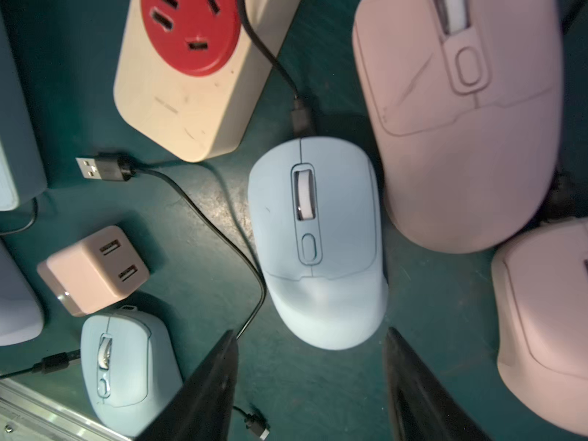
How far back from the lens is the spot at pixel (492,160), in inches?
3.1 in

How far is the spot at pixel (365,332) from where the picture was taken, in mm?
112 mm

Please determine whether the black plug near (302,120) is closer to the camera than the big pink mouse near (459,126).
Nope

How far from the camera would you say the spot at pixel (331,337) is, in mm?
112 mm

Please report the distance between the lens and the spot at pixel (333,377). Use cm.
17.2 cm

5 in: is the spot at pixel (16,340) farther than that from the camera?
Yep

